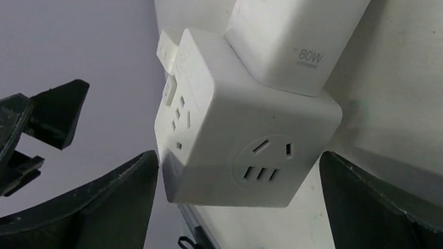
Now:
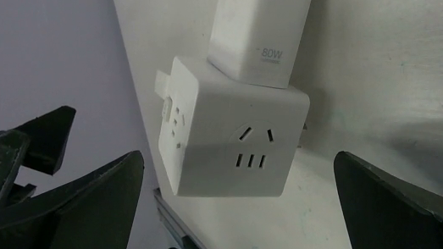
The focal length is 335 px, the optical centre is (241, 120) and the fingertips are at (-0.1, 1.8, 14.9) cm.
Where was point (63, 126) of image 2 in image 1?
[75, 100]
